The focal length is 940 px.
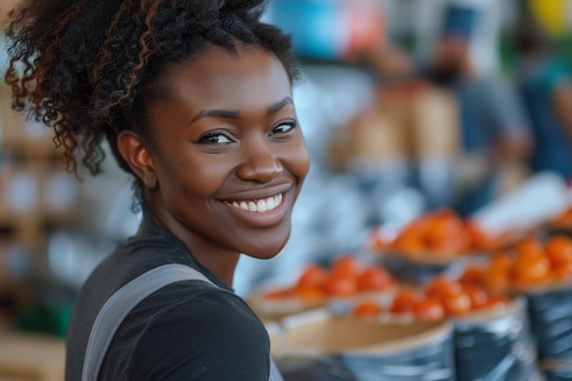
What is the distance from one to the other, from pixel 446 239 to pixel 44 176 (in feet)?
11.4

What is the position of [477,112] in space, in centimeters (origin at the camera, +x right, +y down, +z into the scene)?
(128, -52, 633)

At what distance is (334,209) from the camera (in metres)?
5.87

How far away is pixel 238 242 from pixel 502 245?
6.44 ft

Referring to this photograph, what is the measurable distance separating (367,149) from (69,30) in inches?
200

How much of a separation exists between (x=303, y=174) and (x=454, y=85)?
526cm

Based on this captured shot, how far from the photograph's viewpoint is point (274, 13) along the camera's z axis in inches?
280

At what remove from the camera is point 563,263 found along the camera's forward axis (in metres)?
2.59

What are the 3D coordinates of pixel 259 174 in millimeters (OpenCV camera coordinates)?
(-40, -24, 1391)

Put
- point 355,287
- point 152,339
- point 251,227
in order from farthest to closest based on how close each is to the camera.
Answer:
point 355,287 > point 251,227 > point 152,339

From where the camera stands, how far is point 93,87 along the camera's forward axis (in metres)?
1.44

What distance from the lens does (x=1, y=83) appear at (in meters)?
1.64

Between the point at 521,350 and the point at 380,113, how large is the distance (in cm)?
481

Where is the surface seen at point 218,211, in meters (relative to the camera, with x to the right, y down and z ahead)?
(-0.10, 0.03, 1.40)

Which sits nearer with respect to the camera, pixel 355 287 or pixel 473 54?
pixel 355 287

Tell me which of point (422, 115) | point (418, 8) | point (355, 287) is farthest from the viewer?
point (418, 8)

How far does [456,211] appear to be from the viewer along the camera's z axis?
6090 mm

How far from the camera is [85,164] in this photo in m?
1.75

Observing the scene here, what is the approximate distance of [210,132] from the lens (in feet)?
4.49

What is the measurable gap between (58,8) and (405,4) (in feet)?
26.4

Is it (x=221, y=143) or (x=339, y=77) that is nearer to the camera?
(x=221, y=143)

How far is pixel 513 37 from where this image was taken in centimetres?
1034
